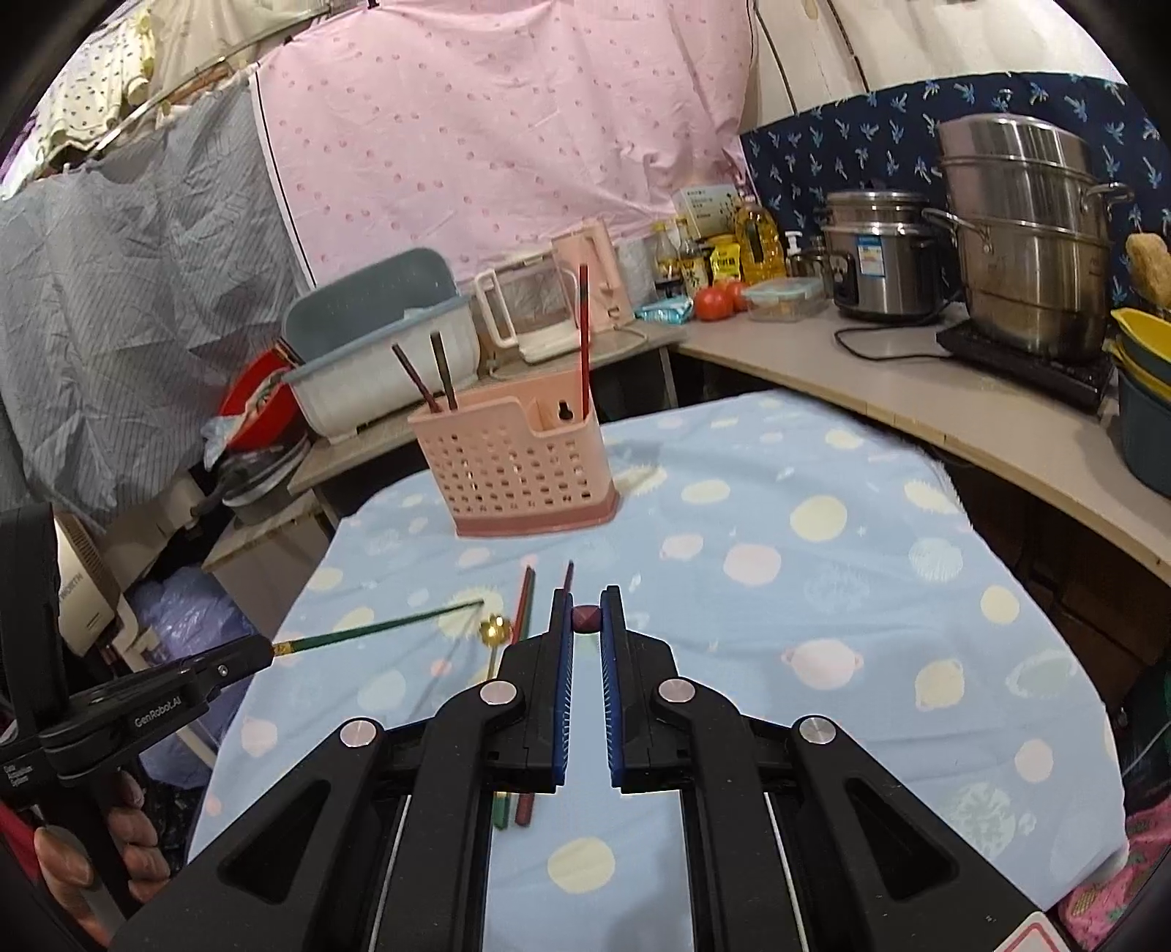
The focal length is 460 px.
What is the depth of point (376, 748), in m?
0.056
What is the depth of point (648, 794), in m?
0.207
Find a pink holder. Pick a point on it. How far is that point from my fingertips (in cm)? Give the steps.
Where the fingertips would meet: pixel (592, 618), depth ≈ 12.9 cm
Pink holder: pixel (514, 467), depth ≈ 43.7 cm
Ahead = object depth - fingertip depth = 43.7 - 12.9 = 30.8 cm
Right of the fingertips ≈ -7.3 cm
Down from the fingertips ≈ -6.1 cm
Distance = √(ahead² + right² + down²) = √(30.8² + (-7.3)² + (-6.1)²) = 32.2 cm
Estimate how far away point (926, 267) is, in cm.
57.8
